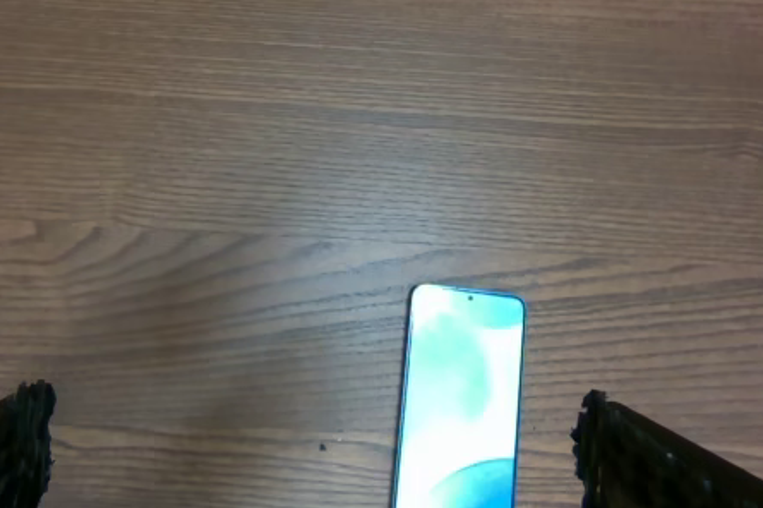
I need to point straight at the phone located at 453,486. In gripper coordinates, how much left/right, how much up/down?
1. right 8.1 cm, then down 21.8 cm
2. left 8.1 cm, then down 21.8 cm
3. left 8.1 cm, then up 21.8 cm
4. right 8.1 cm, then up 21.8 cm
1
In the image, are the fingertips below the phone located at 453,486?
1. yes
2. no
2
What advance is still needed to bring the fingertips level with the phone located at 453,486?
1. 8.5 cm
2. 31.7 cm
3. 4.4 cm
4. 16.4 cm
4
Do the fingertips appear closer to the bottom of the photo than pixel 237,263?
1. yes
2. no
1
